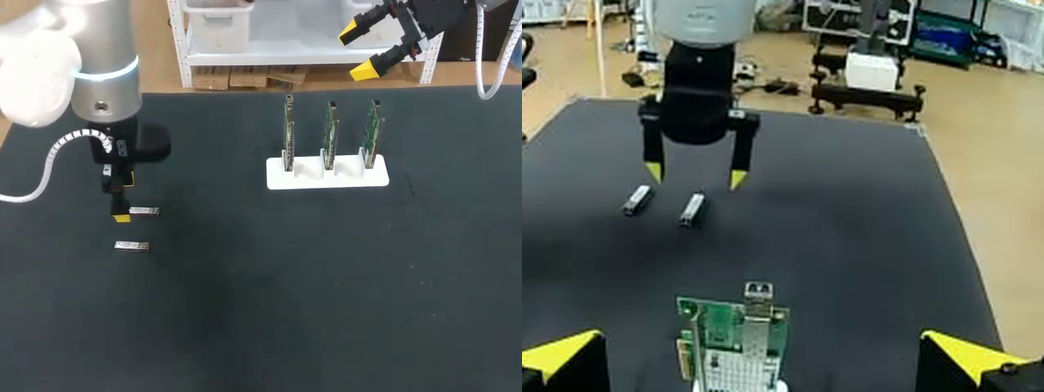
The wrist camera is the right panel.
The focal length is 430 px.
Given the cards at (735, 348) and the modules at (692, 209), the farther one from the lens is the modules.
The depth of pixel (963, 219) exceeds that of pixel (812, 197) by 1176mm.
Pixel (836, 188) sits 595mm from the camera.
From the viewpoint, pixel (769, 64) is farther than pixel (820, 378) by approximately 2547mm.
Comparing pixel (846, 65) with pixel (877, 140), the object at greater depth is pixel (846, 65).
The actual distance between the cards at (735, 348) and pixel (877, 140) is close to 537mm.
